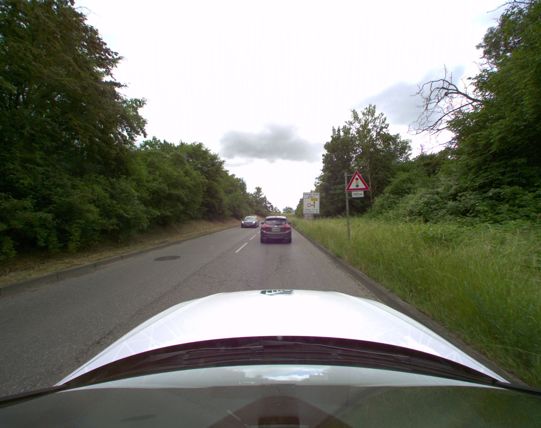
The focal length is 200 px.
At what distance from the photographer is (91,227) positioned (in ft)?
24.4

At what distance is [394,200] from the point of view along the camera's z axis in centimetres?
1820

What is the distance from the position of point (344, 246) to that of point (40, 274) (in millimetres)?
8034

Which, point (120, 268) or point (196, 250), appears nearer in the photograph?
point (120, 268)

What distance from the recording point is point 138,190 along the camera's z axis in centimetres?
1023

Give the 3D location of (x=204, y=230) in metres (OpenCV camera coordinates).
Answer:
(-6.52, 1.59, 18.75)

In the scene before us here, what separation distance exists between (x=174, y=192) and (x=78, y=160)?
441 centimetres

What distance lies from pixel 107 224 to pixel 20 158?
289 cm

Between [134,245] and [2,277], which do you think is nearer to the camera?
[2,277]

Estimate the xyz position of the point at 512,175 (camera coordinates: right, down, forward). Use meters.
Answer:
(10.84, -1.66, 9.21)

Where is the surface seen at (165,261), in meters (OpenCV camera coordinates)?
(-3.70, 1.62, 6.89)

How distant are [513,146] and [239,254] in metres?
14.7

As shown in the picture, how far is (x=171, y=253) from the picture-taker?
27.2 feet

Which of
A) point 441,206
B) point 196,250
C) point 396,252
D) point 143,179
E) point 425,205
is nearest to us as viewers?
point 396,252

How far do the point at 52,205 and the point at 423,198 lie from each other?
55.9 feet

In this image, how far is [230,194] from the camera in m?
36.4

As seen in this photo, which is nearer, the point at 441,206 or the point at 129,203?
the point at 129,203

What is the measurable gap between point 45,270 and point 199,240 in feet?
23.8

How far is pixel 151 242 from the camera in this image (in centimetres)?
1064

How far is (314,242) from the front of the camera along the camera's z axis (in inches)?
418

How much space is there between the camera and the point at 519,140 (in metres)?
8.57

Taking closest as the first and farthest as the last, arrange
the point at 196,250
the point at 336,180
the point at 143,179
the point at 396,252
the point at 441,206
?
the point at 396,252, the point at 196,250, the point at 143,179, the point at 441,206, the point at 336,180

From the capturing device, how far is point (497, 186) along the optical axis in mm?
9570
